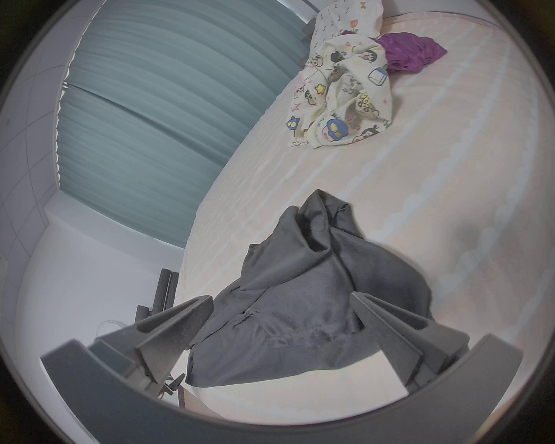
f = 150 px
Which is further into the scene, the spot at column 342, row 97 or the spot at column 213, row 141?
the spot at column 213, row 141
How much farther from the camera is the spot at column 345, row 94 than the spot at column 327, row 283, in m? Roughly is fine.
Looks like 0.03 m.
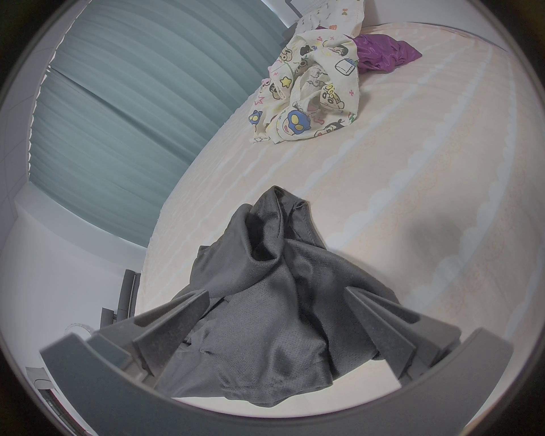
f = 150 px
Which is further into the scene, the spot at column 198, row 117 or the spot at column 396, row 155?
the spot at column 198, row 117
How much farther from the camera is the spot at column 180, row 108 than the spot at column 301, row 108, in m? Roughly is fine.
Looks like 0.82 m.
